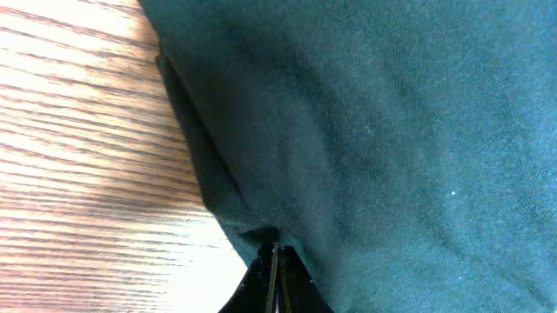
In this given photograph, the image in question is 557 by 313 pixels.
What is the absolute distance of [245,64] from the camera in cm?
10.2

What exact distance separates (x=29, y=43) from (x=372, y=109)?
0.397 ft

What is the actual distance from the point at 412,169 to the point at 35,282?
157mm

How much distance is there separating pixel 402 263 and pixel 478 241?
0.123 ft

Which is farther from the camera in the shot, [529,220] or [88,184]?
[529,220]

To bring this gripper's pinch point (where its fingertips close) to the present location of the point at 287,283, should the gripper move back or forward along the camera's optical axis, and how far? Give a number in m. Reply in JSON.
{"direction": "back", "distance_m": 0.030}

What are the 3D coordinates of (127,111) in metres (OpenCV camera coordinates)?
(-0.055, -0.016, 0.101)

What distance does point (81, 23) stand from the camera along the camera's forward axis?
3.67 inches

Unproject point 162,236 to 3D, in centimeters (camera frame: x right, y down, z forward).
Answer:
(-4.7, 3.2, 11.3)

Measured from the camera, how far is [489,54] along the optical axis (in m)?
0.110

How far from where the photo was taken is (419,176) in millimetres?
118

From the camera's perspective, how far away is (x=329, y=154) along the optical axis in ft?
0.370

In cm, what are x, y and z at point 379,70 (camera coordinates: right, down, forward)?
(3.7, -3.2, 10.6)

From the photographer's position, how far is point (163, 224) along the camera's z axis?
0.369 ft

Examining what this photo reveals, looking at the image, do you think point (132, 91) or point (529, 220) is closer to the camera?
point (132, 91)

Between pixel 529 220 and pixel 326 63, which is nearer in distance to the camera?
pixel 326 63

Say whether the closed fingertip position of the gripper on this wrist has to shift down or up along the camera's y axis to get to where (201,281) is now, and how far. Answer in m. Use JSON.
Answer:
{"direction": "down", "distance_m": 0.019}

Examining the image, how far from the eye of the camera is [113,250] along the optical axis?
0.366 ft

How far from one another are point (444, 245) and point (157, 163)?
0.425ft

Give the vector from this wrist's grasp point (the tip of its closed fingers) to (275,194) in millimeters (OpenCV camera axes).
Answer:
(-1, -19, 17)

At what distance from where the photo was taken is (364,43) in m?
0.103

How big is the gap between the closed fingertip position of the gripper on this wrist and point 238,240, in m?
0.027

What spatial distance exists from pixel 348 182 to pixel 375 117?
0.091 feet

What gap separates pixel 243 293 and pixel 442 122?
10.2 centimetres

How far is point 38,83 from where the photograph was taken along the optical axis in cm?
9.5
